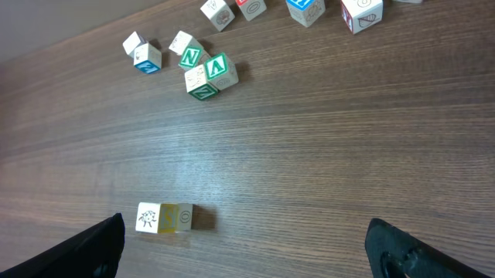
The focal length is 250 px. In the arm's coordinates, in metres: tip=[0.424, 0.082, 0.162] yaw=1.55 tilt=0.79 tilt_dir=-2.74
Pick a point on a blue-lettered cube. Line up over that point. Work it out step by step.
Blue-lettered cube: pixel (147, 53)
Going straight down, the gripper lands at: (312, 218)
Offset right in the picture ≈ -0.222 m
Offset up in the picture ≈ 0.232 m
Picture right, in the arm's axes = (cos(yaw), sin(yaw)) = (cos(1.55), sin(1.55)) = (0.021, 1.000)
Picture up, in the arm's axes = (-sin(yaw), cos(yaw)) = (-1.000, 0.021)
Move = offset right * picture right + offset up * picture up = -0.222 * (0.021, 1.000) + 0.232 * (-1.000, 0.021) = (-0.237, -0.217) m
New position = tip + move = (0.424, 0.082) + (-0.237, -0.217) = (0.187, -0.135) m
Length of the move = sqrt((-0.237)^2 + (-0.217)^2) = 0.321 m
Lined up to begin with (within 0.02 m)? 0.321 >= 0.02, so no
